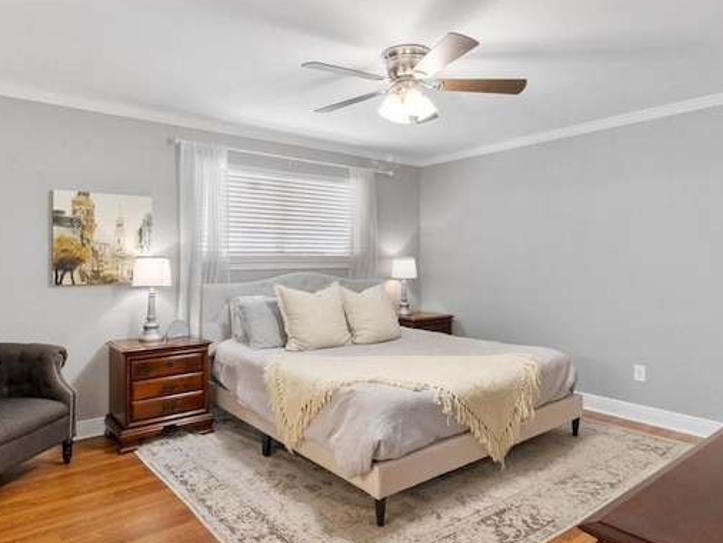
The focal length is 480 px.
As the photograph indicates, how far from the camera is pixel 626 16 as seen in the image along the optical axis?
2.45m

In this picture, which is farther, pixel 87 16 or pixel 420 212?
pixel 420 212

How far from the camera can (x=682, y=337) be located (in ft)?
12.6

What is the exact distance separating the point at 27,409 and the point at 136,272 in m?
1.14

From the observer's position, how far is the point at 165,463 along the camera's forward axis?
3048mm

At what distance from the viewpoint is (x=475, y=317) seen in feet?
17.1

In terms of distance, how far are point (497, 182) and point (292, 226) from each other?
2.13m

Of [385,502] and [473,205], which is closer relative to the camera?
[385,502]

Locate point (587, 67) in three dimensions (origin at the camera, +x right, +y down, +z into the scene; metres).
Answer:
(1.38, -1.25, 3.07)

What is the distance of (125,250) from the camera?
3618 millimetres

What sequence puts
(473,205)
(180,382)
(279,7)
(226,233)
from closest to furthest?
1. (279,7)
2. (180,382)
3. (226,233)
4. (473,205)

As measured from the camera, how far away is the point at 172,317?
3908 mm

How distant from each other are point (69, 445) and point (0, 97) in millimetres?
2370

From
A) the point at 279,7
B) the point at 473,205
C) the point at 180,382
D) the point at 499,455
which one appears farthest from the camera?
the point at 473,205

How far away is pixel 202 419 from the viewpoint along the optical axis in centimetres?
355

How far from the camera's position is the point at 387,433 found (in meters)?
2.29

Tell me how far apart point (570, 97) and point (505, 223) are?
154 centimetres

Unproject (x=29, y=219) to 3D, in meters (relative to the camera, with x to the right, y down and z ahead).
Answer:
(-2.33, -0.36, 3.25)

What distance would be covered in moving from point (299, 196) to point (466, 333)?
91.1 inches

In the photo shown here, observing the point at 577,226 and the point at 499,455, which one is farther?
the point at 577,226

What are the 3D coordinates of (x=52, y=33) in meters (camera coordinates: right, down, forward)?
(-1.62, -1.24, 2.45)

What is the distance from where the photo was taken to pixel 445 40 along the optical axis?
2097 millimetres

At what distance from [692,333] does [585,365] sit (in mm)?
861
